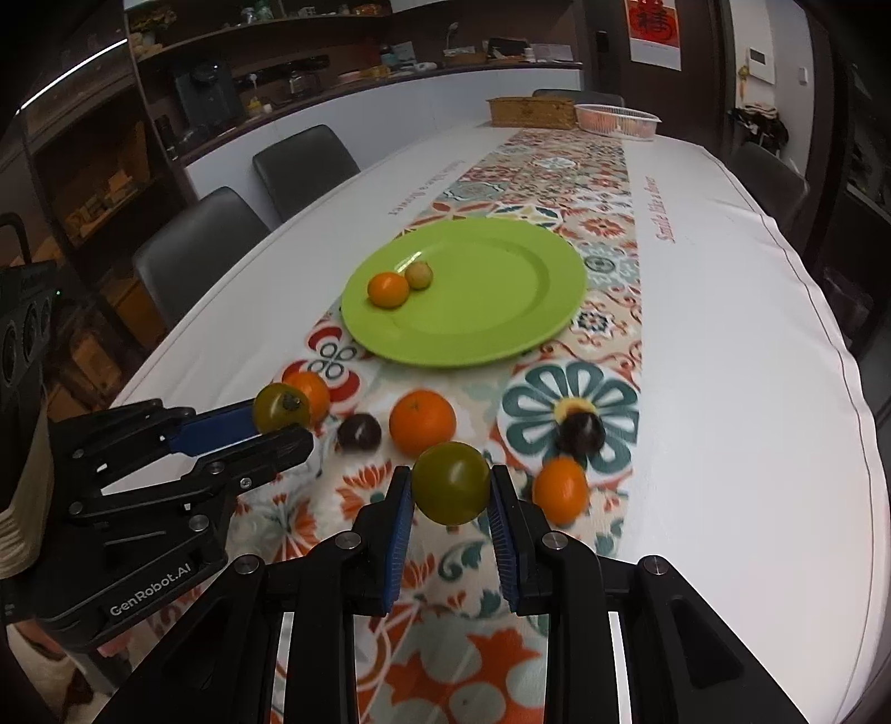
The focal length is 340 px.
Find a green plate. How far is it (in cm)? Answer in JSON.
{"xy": [508, 285], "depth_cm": 29.4}
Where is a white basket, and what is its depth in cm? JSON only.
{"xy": [613, 121], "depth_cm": 66.8}
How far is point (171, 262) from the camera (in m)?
0.623
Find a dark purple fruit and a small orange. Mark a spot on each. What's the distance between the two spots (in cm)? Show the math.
Dark purple fruit: pixel (360, 431), depth ≈ 20.7 cm
Small orange: pixel (422, 418), depth ≈ 19.3 cm
Gap in the image plane ≈ 4.1 cm
Depth gap = 20.7 - 19.3 = 1.4 cm
Distance = √(gap in the image plane² + depth gap²) = √(4.1² + 1.4²) = 4.3 cm
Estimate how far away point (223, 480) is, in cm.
9.3
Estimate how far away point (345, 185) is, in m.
0.636
